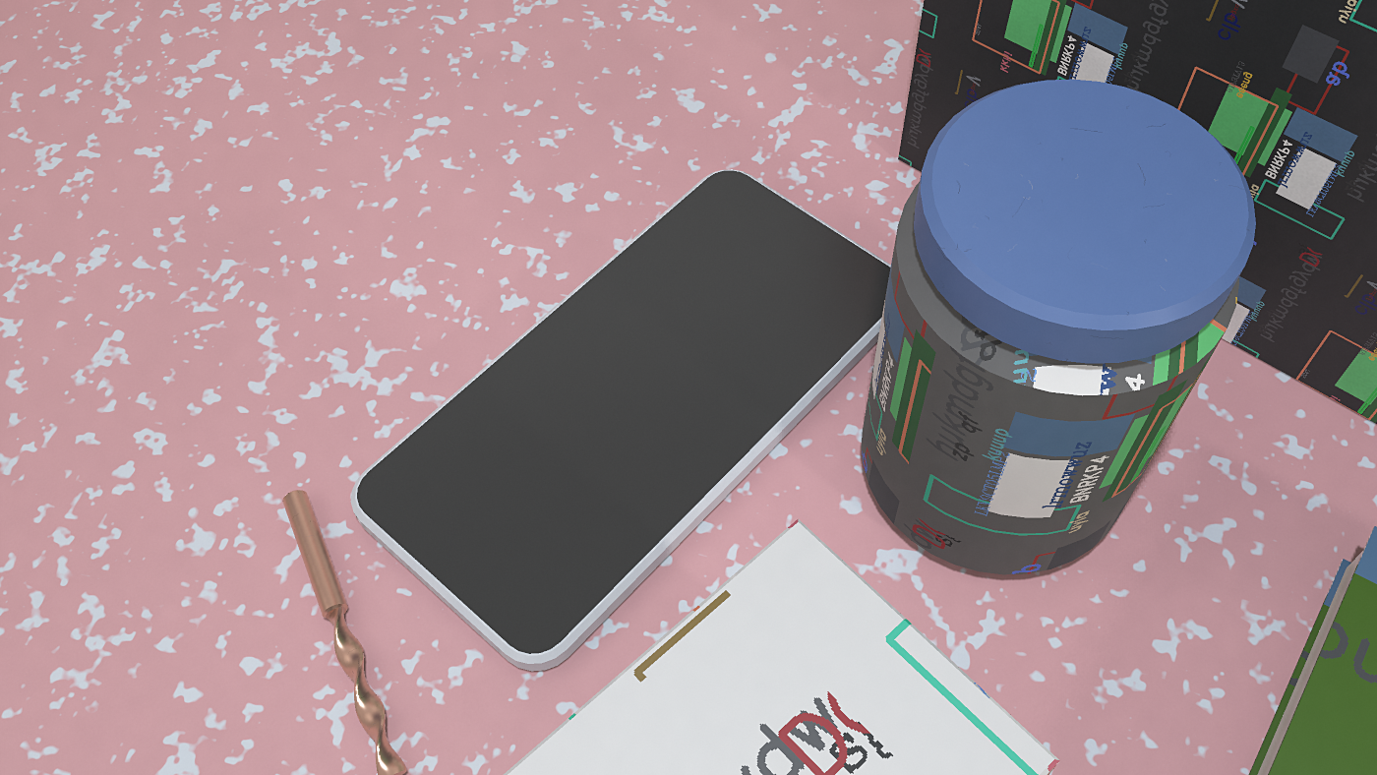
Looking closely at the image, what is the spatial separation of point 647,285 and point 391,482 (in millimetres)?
92

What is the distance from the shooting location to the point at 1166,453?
0.341 metres

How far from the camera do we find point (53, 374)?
0.365 m

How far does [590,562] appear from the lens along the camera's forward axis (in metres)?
0.320

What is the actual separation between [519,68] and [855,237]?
0.132 meters

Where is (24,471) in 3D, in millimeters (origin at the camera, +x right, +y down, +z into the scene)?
(-183, 23, 348)

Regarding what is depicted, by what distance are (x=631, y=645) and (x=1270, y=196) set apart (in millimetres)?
195

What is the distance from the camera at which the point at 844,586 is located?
0.243 m

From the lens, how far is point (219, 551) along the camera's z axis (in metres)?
0.333

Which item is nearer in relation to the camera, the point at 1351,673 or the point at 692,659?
the point at 692,659

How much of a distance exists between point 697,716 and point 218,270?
23.2cm

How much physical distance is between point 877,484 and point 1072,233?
0.331 feet

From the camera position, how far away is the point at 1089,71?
0.326 meters

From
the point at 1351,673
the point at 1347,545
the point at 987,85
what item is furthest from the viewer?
the point at 987,85

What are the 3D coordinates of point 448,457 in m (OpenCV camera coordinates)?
(-0.064, 0.019, 0.337)

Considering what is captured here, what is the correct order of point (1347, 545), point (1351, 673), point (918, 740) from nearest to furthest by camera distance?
point (918, 740)
point (1351, 673)
point (1347, 545)

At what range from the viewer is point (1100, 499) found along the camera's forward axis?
0.289 metres

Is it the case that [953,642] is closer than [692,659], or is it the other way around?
[692,659]

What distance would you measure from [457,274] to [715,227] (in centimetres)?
7.9

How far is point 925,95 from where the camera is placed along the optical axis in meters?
0.372

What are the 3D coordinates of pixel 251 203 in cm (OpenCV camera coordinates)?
(-13.8, -5.8, 39.8)

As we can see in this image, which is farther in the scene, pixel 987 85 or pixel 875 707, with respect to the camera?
pixel 987 85

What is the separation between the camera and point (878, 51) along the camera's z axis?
16.81 inches
